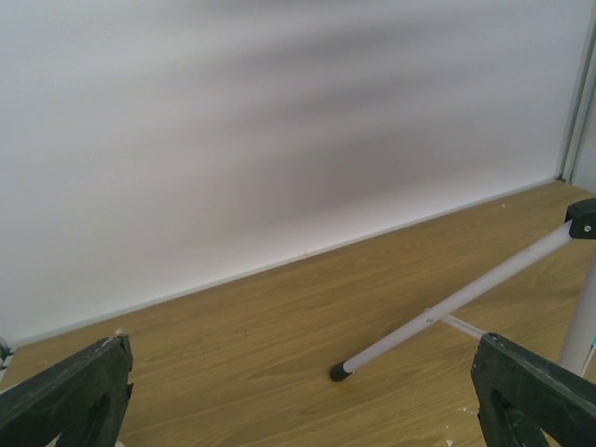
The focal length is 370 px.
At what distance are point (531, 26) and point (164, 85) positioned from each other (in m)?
0.643

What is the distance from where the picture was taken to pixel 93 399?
0.079 metres

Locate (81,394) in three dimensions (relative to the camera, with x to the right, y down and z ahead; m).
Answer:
(-0.044, 0.034, 0.075)

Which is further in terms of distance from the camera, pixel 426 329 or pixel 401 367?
pixel 426 329

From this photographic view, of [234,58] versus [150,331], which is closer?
[234,58]

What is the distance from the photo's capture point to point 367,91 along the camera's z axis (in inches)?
23.93

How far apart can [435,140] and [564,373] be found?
685 mm

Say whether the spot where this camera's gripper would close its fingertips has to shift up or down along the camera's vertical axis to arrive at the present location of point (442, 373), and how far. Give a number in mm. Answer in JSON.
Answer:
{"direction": "down", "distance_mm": 141}

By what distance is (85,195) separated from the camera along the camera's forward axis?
54.3 centimetres

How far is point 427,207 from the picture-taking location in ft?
2.481

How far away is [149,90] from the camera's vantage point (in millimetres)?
510

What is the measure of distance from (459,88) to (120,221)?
62.9 centimetres

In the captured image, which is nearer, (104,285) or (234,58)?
(234,58)

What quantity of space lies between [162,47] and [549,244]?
504mm

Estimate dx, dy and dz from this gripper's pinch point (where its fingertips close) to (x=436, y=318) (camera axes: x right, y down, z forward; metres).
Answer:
(0.134, 0.054, 0.255)

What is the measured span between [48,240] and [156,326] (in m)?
0.211

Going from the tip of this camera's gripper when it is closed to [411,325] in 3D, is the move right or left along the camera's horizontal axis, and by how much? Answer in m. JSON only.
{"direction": "right", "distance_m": 0.114}

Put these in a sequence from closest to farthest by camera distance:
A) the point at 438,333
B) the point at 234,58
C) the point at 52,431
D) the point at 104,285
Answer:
the point at 52,431 < the point at 438,333 < the point at 234,58 < the point at 104,285

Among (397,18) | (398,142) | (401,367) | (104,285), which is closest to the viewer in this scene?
(401,367)

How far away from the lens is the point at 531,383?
0.232 ft

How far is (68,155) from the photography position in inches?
20.23

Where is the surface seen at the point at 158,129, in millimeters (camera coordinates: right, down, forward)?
(-203, -144, 536)

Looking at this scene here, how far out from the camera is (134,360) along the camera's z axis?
0.521 m

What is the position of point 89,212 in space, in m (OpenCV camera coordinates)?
(-0.317, -0.023, 0.557)

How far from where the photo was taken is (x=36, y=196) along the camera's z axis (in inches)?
20.61

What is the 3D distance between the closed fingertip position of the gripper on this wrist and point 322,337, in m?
0.432

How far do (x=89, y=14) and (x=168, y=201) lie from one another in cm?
26.7
